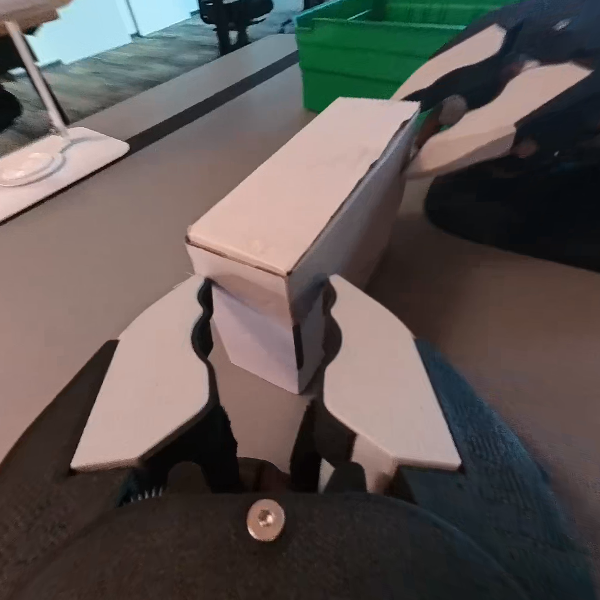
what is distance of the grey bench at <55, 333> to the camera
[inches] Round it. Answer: ~9 inches
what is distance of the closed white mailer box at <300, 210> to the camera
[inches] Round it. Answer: ~5 inches
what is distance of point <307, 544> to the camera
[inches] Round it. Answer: ~2 inches
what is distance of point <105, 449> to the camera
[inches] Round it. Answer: ~2 inches
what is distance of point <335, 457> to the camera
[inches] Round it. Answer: ~3 inches
